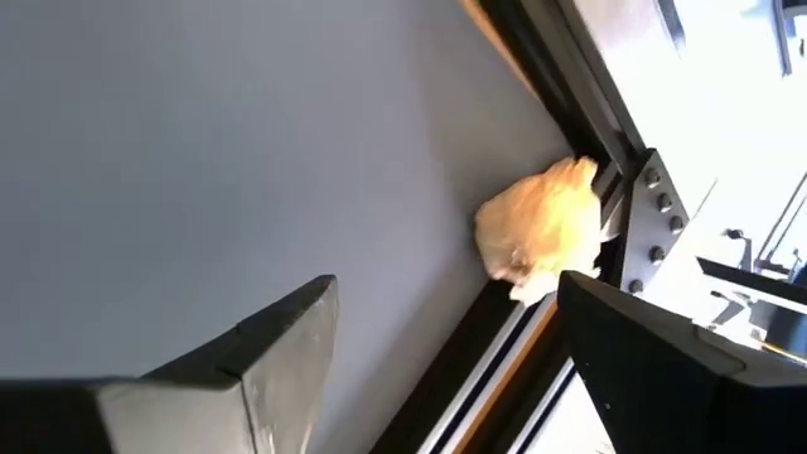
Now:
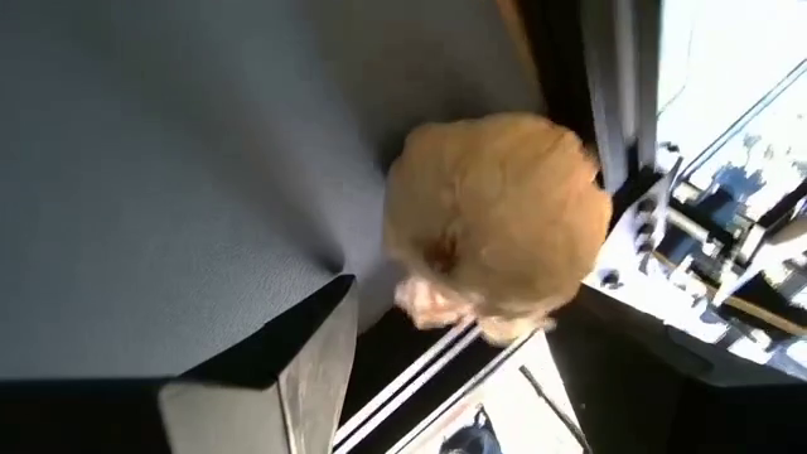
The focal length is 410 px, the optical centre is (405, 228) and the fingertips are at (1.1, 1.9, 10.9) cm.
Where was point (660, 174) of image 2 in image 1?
[651, 149]
